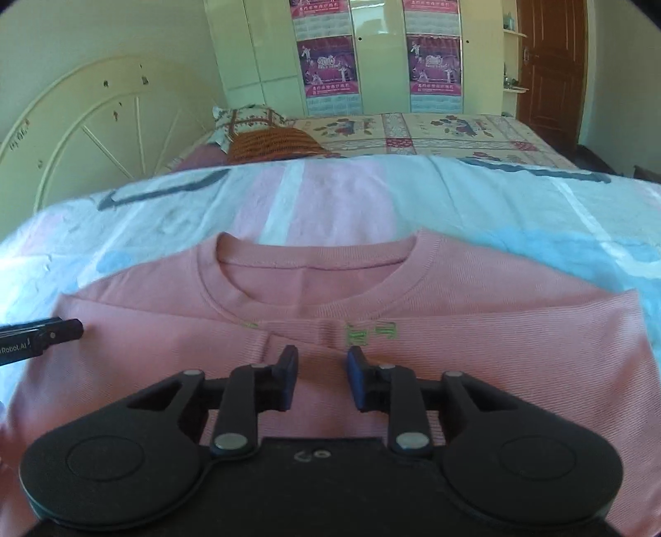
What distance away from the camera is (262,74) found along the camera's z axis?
6.025ft

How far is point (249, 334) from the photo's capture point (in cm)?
18.6

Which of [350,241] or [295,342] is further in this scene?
[350,241]

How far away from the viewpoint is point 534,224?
23.2 cm

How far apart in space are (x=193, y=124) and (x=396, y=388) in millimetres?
1922

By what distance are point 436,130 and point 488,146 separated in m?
0.284

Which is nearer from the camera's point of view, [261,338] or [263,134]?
[261,338]

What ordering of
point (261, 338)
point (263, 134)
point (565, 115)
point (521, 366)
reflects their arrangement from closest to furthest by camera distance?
point (521, 366), point (261, 338), point (263, 134), point (565, 115)

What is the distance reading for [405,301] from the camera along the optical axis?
0.192 m

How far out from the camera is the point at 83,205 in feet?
1.407

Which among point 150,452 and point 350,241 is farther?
point 350,241

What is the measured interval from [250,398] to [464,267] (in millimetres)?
178

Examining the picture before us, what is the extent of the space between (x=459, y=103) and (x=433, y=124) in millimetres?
852

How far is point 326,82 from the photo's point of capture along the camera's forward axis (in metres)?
1.863

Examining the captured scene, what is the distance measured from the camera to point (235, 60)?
175.5 centimetres

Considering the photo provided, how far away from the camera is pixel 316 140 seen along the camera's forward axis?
4.281ft

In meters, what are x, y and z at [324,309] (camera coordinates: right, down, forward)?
(-0.001, 0.018, 0.198)

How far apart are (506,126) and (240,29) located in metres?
1.870

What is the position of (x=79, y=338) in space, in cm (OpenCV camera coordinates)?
(-21.1, 4.8, 19.9)

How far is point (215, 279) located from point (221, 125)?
1443mm

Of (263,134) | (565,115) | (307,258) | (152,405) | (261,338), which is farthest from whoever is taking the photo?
(565,115)

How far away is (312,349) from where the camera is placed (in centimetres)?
17.0

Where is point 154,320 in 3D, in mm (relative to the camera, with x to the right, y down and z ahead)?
(-130, 29, 207)
